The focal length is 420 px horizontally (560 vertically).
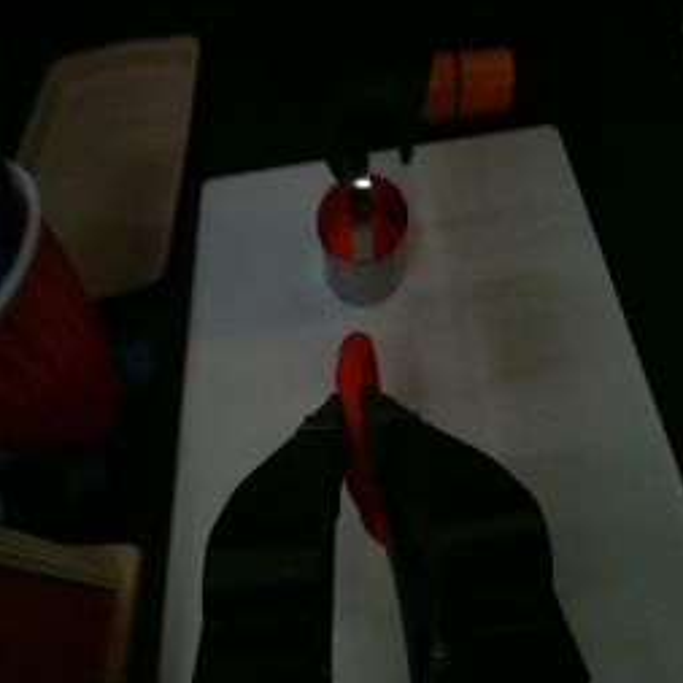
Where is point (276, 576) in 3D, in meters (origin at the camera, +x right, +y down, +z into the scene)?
(-0.011, 0.029, 0.070)

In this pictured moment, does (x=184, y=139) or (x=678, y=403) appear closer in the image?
(x=678, y=403)

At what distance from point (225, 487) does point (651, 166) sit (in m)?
0.37

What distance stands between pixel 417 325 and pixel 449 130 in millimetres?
152

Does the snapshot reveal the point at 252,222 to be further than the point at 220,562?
Yes

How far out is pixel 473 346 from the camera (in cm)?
29.0

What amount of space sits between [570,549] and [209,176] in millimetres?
355

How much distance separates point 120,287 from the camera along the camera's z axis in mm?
349

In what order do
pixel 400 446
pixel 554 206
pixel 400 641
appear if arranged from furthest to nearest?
pixel 554 206
pixel 400 641
pixel 400 446

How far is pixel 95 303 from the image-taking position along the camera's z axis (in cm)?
34.3

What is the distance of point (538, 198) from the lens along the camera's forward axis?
32.9cm

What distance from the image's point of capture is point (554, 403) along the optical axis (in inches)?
10.55

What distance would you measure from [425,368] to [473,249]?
0.278 feet

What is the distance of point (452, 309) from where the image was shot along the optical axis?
303mm

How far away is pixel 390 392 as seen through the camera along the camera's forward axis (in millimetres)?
286

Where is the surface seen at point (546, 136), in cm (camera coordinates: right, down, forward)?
(17.3, -12.9, 35.2)

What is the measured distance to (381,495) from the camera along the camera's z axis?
12.0cm

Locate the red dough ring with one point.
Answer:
(354, 403)
